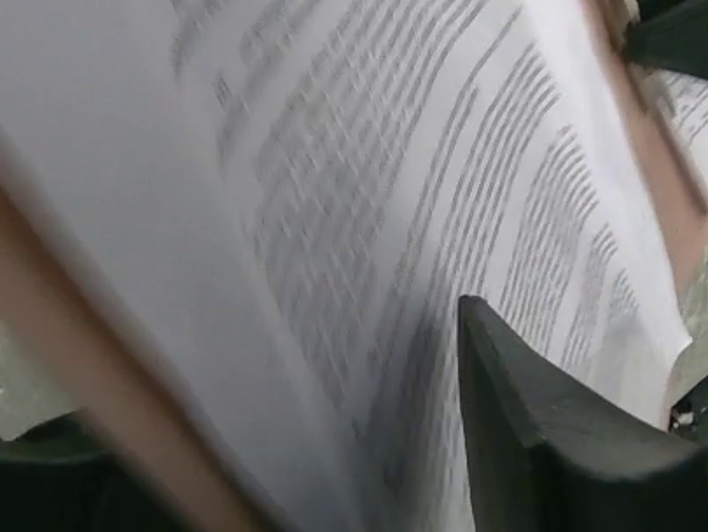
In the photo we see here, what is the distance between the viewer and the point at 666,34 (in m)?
0.258

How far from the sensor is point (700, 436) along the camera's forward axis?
43.5cm

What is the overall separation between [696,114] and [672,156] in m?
0.026

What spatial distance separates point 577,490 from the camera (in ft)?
0.160

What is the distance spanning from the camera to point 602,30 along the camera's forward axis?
0.887 feet

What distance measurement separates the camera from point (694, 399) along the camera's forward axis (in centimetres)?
41.9

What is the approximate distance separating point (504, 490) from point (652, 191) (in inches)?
10.32

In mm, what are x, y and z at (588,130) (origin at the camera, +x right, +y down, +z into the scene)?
(94, -54, 264)

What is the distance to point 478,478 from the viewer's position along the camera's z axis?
0.112 meters

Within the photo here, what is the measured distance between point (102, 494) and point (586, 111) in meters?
0.247

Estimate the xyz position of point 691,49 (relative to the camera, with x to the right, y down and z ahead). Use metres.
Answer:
(0.135, -0.086, 0.259)

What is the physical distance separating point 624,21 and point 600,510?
0.269 metres

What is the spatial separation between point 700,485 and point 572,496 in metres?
0.015

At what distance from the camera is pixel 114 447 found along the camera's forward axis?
0.236ft

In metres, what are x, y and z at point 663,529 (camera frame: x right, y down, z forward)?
(0.019, 0.016, 0.041)

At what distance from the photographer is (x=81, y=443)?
2.86 inches

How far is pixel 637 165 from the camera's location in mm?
295
